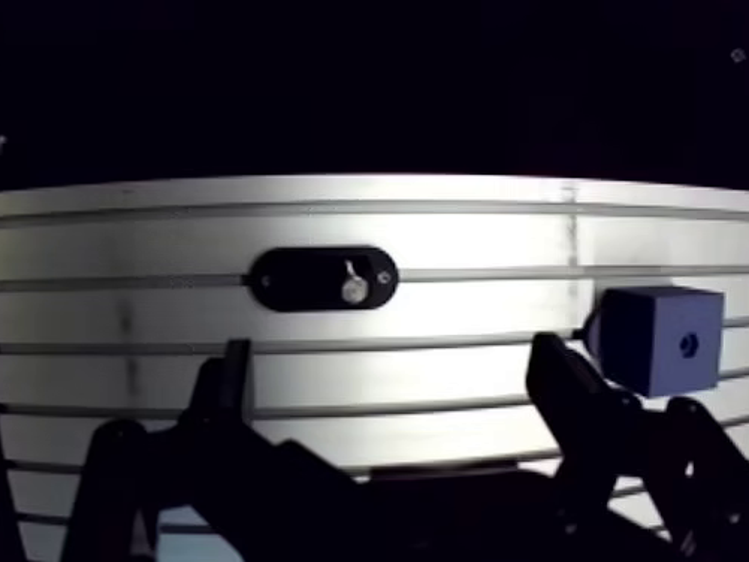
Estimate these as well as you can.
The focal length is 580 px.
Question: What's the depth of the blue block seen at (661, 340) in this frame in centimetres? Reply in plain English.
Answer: The distance from the camera to the blue block seen at (661, 340) is 35.0 cm.

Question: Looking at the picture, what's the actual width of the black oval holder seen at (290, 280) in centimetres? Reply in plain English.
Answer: Edge to edge, the black oval holder seen at (290, 280) spans 4.4 cm.

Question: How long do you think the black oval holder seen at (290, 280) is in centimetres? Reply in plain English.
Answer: In the real world, the longest dimension of the black oval holder seen at (290, 280) is about 10.9 cm.

